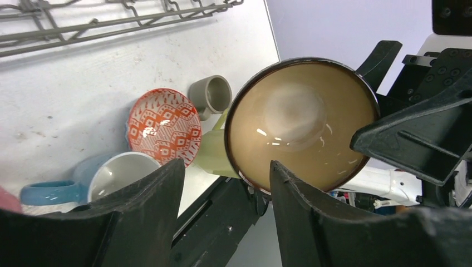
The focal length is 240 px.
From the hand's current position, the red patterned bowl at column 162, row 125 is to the left.
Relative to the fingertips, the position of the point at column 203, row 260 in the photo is lower.
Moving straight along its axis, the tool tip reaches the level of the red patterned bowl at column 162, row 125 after 0.167 m.
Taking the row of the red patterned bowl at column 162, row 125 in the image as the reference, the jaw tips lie below it.
